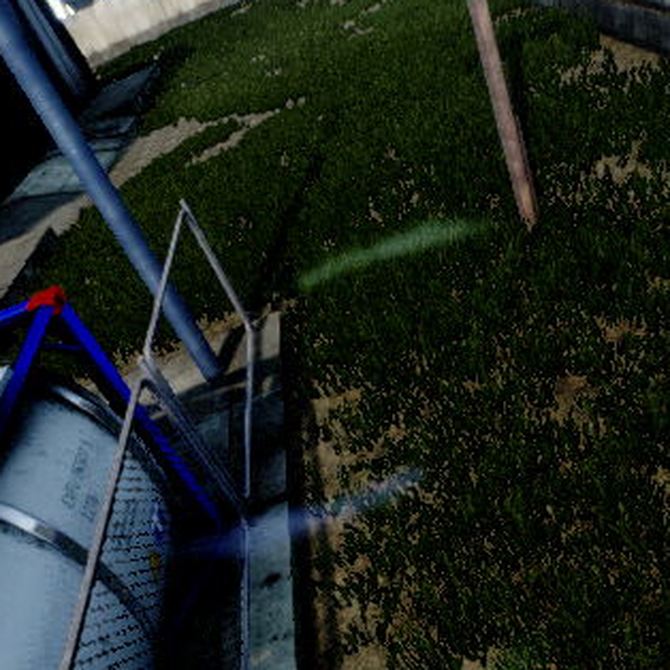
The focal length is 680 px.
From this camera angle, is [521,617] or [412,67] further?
[412,67]

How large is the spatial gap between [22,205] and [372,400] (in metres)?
17.2

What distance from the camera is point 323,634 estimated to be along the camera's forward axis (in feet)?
18.8

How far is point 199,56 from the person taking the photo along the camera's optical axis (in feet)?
112

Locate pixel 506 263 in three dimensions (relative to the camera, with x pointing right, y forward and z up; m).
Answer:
(2.29, 9.06, 0.93)

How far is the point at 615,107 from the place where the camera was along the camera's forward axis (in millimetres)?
11417

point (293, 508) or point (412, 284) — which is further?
point (412, 284)

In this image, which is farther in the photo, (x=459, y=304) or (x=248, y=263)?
(x=248, y=263)

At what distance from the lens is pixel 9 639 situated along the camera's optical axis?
368 centimetres

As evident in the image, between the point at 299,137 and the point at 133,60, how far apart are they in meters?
33.5

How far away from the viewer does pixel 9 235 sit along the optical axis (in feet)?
62.2

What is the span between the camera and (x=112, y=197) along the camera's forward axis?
804 cm

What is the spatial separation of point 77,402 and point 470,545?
3514mm

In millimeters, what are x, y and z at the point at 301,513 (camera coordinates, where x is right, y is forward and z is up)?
(-337, 7016, -1859)

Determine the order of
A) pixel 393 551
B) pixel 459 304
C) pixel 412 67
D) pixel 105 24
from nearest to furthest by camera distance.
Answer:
pixel 393 551 → pixel 459 304 → pixel 412 67 → pixel 105 24

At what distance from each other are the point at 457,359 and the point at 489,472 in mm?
1655

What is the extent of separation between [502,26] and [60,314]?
16406 millimetres

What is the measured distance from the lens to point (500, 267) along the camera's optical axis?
9065 mm

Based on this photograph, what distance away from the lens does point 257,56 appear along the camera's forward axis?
3022 cm

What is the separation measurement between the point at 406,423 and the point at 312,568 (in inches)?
73.4

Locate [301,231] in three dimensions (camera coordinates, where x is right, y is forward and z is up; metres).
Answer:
(-0.58, 12.45, 1.85)

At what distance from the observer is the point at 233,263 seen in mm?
12347

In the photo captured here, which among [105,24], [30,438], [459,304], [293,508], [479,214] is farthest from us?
[105,24]
